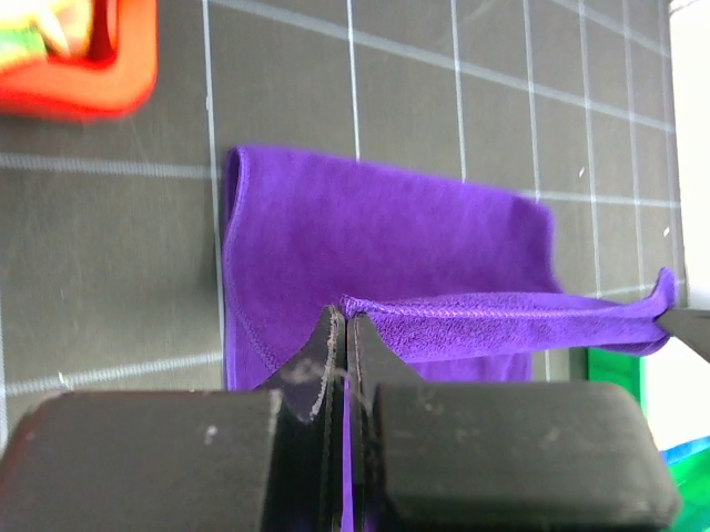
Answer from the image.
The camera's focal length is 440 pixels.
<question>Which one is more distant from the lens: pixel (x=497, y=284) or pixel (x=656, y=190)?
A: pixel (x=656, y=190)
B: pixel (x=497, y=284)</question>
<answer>A</answer>
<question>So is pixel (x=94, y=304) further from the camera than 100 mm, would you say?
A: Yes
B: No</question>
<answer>A</answer>
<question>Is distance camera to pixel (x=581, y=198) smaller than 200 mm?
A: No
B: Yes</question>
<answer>A</answer>
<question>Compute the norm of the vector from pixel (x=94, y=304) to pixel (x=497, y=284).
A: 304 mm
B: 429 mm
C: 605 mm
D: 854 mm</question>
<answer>A</answer>
